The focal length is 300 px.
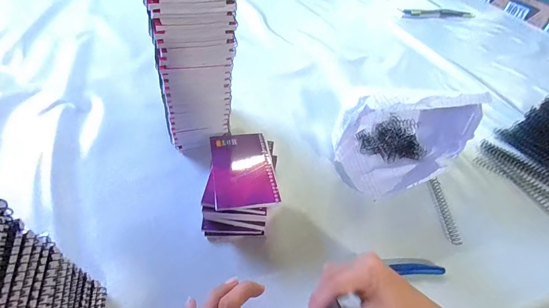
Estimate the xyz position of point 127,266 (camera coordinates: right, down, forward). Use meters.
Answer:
(-0.176, 0.135, 0.359)

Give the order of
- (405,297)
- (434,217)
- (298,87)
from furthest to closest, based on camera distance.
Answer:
1. (298,87)
2. (434,217)
3. (405,297)

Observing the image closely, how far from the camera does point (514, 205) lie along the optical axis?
477 mm

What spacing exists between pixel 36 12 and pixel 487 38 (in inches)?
49.99

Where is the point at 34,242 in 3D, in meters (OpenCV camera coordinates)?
(-0.174, 0.064, 0.218)

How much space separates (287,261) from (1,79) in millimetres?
660

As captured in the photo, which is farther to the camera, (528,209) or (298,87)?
(298,87)

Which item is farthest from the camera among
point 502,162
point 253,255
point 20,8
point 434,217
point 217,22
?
point 20,8

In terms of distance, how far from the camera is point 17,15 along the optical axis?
777mm

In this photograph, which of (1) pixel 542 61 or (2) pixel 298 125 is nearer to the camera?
(2) pixel 298 125

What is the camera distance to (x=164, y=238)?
39.4cm

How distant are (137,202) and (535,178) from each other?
2.122 ft

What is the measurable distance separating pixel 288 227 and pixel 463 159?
36.0 centimetres

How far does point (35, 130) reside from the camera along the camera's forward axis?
1.574 feet

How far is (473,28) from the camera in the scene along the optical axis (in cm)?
97.4

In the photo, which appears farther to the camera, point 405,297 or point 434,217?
point 434,217

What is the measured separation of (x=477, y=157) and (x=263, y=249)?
0.432m

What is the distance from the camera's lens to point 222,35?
35.8 centimetres

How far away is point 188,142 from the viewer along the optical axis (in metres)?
0.484

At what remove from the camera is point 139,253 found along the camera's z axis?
37.5 centimetres

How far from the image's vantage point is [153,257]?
374 millimetres

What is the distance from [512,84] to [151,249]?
901 mm

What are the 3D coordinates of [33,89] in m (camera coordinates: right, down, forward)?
(-0.455, -0.122, 0.567)
